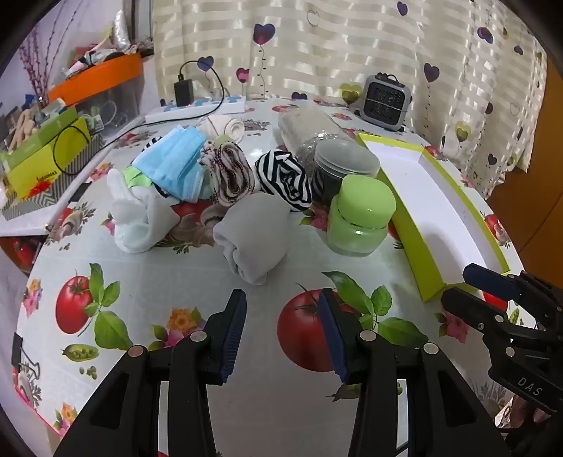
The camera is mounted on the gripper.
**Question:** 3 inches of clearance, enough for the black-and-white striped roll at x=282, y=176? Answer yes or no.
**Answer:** Yes

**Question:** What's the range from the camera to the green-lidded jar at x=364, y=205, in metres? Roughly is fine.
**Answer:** 0.15 metres

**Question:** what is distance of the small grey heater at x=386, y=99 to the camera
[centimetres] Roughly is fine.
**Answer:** 40 centimetres

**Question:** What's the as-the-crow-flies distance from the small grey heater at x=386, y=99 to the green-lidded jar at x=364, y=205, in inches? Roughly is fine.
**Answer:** 18 inches

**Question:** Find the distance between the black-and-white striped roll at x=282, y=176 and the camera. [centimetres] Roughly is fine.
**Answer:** 23 centimetres

